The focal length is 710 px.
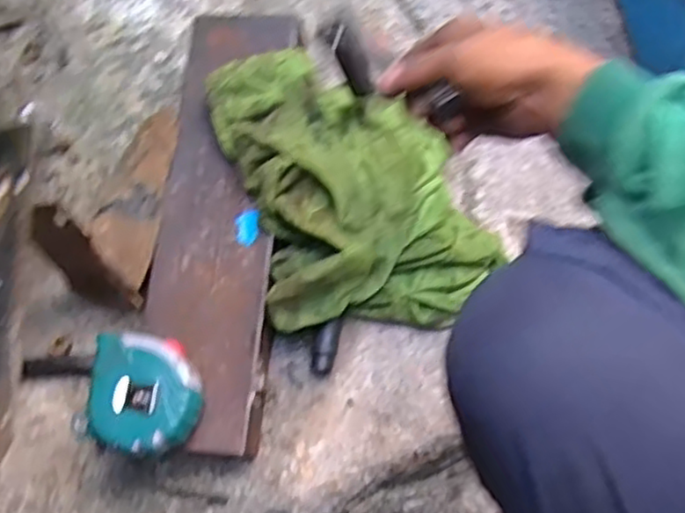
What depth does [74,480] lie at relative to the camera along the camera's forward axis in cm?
64.2

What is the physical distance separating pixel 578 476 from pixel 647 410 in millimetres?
44

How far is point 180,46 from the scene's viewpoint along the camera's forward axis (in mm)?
786

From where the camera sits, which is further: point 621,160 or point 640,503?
point 621,160

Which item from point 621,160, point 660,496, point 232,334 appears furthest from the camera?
point 232,334

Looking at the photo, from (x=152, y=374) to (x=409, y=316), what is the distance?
0.741ft

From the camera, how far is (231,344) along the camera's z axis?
0.618 meters

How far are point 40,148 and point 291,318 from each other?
13.28 inches

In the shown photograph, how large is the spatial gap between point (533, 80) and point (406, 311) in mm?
252

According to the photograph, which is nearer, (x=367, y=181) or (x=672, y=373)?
(x=672, y=373)

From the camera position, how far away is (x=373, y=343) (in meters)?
0.651

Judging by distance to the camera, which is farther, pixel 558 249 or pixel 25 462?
pixel 25 462

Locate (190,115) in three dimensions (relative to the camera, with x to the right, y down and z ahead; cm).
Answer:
(-14.5, -13.5, 67.8)

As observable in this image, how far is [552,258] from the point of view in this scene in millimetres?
363

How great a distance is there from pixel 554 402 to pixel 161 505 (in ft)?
1.403

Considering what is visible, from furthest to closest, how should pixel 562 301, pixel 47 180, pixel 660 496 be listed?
1. pixel 47 180
2. pixel 562 301
3. pixel 660 496

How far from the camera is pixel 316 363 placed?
641 mm

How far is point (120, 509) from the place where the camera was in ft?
2.084

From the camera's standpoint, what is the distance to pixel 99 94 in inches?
30.53

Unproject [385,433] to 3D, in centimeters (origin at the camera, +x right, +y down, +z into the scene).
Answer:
(3.8, 15.7, 62.4)

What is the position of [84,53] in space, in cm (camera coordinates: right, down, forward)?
(-29.2, -23.1, 80.8)

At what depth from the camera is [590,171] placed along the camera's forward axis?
0.433 m

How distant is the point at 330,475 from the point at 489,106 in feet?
1.142
